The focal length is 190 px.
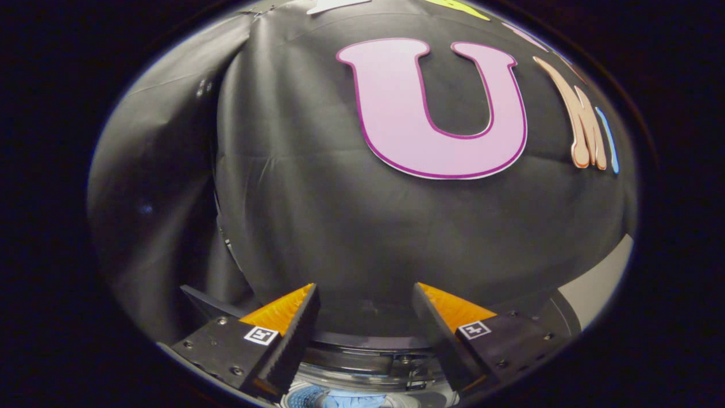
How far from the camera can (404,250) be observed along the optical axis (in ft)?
0.86

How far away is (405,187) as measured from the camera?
0.786ft

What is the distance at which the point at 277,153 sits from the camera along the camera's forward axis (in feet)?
0.83

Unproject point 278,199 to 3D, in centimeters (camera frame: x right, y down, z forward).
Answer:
(-13.0, -1.0, 27.2)

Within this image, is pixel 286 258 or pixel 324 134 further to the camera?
pixel 286 258

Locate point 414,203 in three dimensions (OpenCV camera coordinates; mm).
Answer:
(69, -2, 242)

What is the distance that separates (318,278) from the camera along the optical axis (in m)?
0.29

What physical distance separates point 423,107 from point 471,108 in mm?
68

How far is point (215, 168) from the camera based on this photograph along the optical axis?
25.3cm

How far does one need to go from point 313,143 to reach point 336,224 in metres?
0.14

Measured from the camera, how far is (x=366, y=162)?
24.1 cm

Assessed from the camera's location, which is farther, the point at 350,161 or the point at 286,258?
the point at 286,258

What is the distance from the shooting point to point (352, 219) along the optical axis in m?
0.26

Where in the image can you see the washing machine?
(369, 356)

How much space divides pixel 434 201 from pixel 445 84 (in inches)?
7.42

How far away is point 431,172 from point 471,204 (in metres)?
0.08

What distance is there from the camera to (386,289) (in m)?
0.27

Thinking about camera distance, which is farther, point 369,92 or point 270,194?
point 270,194

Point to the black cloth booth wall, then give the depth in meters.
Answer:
(352, 216), 0.263 meters
